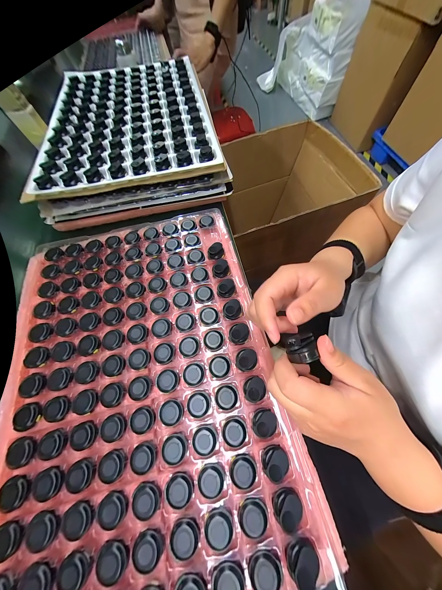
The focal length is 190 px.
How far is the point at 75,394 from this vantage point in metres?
0.25

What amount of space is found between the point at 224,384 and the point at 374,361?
221 mm

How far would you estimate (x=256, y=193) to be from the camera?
89.4cm

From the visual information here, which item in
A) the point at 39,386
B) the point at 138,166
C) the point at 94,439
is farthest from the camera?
the point at 138,166

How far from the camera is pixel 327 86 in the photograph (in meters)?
1.34

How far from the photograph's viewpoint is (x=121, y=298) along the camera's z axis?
0.996ft

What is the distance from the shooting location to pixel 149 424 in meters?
0.23

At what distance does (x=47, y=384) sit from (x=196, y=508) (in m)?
0.24

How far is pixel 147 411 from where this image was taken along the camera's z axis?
236 mm

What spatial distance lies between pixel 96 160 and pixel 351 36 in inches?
75.11

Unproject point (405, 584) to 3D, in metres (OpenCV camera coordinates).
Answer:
(0.353, 0.553, 0.356)

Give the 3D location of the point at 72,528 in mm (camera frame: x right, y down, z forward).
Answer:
(-151, 238, 190)

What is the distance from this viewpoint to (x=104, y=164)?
0.36m

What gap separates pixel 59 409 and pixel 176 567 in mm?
210

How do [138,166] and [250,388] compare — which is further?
[138,166]

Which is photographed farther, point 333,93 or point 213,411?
point 333,93

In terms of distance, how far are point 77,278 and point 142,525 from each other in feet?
1.11

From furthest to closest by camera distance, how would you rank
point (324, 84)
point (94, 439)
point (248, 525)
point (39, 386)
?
1. point (324, 84)
2. point (39, 386)
3. point (94, 439)
4. point (248, 525)

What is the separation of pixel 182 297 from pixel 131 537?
26.7 cm

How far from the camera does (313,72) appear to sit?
4.396 feet

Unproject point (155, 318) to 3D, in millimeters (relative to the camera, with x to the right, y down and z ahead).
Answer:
(-101, 36, 287)

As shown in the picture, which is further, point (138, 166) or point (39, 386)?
point (138, 166)

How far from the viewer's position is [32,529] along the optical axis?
19.5 cm
